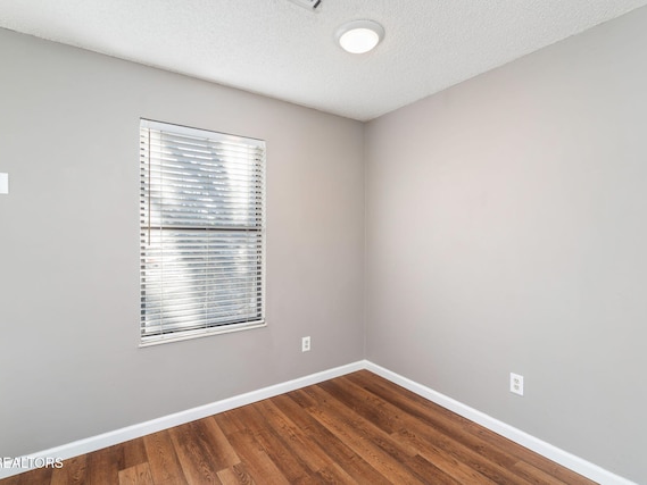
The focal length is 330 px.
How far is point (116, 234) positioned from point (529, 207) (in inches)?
102

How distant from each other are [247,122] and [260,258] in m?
1.08

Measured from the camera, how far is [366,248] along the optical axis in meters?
3.32

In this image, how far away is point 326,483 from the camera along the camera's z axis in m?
1.78

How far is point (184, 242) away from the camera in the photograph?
93.0 inches

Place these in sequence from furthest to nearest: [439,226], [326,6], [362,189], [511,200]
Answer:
[362,189]
[439,226]
[511,200]
[326,6]

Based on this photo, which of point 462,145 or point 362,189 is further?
point 362,189

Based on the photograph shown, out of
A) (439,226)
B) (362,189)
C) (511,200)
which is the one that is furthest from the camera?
(362,189)

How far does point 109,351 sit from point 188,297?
557mm

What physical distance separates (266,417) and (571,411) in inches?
75.4

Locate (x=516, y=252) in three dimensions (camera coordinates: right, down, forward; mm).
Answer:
(1245, 66, 2148)

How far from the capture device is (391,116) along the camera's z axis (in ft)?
9.92

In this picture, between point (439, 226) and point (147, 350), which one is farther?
point (439, 226)

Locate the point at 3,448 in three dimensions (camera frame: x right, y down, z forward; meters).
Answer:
(-1.72, 1.11, 1.80)

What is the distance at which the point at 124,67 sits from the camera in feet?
6.97

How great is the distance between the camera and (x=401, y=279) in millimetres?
2936

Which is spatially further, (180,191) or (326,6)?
(180,191)

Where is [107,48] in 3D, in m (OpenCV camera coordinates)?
(-1.29, -1.16, 2.00)

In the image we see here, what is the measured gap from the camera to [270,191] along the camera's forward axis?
8.90ft

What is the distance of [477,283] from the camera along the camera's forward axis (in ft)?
7.77

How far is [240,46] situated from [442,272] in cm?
209

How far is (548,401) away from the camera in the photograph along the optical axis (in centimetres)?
198

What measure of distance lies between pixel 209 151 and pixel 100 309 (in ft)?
4.16
